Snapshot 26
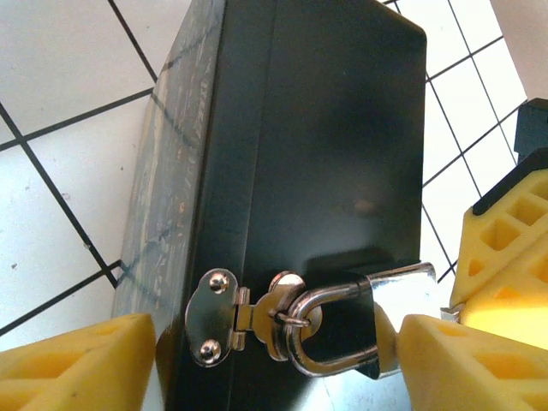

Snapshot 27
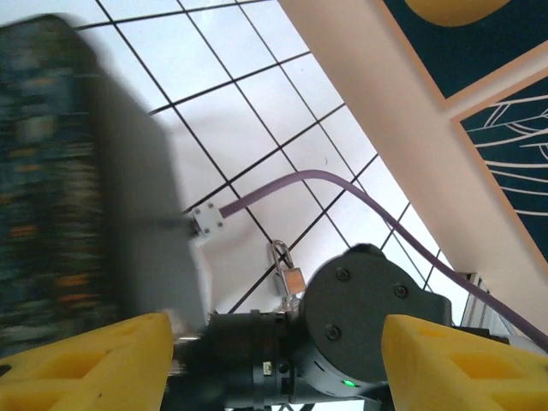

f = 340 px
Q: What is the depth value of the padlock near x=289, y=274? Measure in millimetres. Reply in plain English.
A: I'd estimate 359 mm.
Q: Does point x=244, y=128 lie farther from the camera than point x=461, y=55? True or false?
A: false
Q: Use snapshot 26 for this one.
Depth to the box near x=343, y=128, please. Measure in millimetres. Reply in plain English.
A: Close to 110 mm.
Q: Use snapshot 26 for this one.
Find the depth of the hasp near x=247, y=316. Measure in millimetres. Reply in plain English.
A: 86 mm or so.
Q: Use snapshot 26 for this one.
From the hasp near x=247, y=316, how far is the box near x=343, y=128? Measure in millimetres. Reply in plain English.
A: Approximately 65 mm.
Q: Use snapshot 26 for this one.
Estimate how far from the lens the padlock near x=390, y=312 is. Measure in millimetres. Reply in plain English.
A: 97 mm or so.
